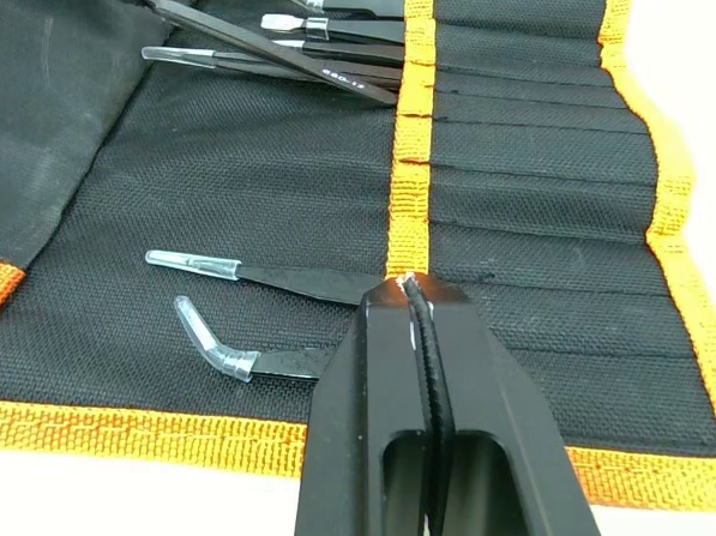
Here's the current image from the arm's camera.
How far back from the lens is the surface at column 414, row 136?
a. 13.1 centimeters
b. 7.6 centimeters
a. 13.1 centimeters
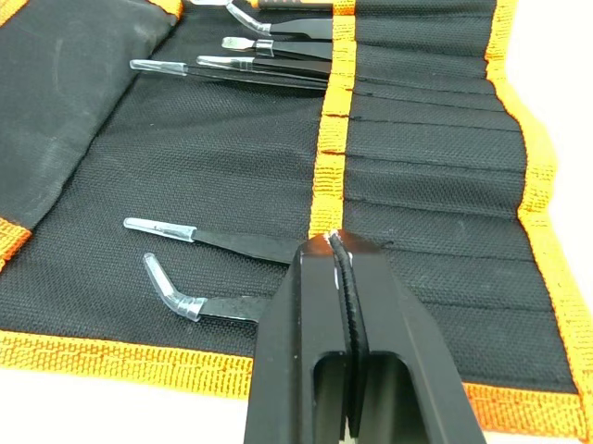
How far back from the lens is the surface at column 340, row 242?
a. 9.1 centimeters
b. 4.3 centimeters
a. 9.1 centimeters
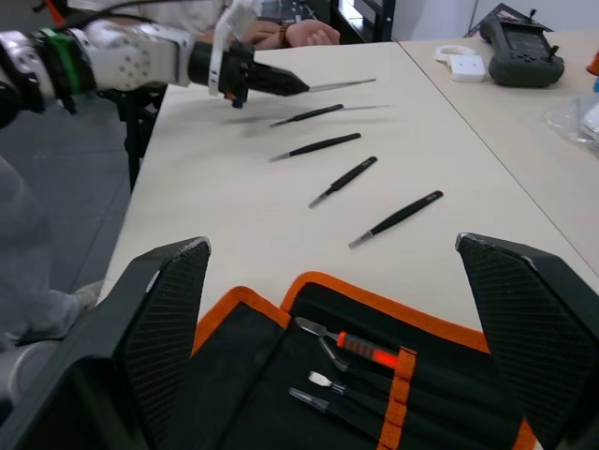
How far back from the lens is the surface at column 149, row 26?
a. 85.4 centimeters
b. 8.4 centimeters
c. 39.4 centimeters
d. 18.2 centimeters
c. 39.4 centimeters
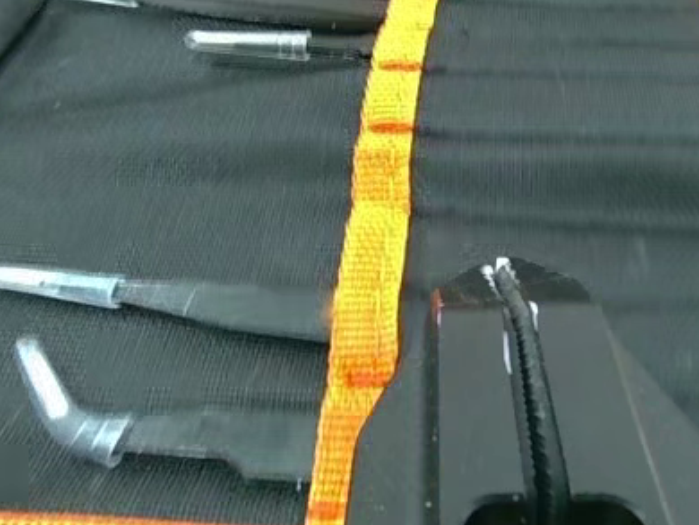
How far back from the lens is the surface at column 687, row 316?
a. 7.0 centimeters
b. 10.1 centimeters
b. 10.1 centimeters
